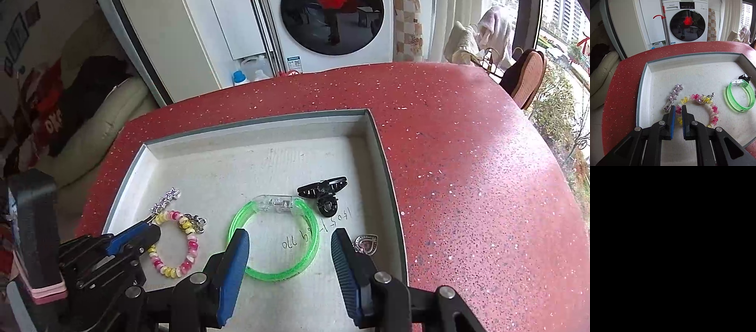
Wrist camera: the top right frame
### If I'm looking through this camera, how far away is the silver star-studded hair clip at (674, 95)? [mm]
Roughly 148 mm

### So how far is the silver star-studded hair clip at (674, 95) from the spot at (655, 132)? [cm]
Roughly 9.1 cm

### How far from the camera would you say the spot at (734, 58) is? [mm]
Roughly 183 mm

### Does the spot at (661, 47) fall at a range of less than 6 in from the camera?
No

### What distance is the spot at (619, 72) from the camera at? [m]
Roughly 0.251 m

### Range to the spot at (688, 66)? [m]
Roughly 0.198 m

